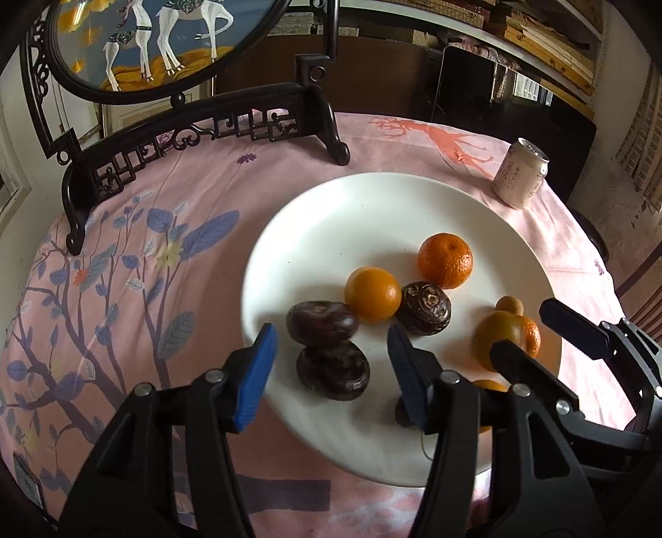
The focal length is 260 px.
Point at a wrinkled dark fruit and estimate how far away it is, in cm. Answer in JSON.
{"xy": [315, 324], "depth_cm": 13.3}
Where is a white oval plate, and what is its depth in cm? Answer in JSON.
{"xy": [348, 223], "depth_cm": 22.0}
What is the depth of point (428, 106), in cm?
81.4
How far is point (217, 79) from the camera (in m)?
0.738
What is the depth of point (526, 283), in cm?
18.5
